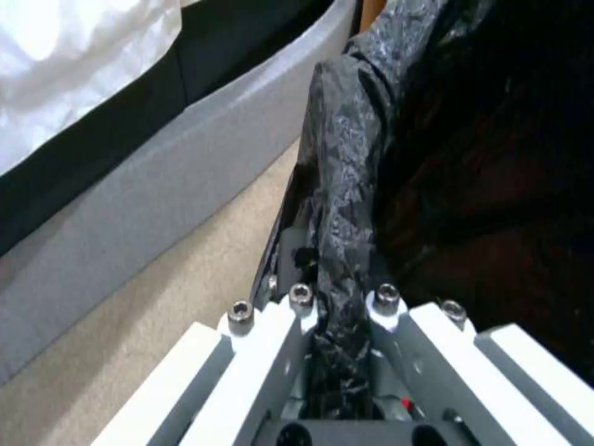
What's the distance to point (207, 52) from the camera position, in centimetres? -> 53.4
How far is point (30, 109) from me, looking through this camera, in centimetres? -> 28.9
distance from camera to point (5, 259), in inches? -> 14.9
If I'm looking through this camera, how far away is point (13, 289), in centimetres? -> 40.3
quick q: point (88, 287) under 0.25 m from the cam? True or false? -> False.
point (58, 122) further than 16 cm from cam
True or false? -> True.
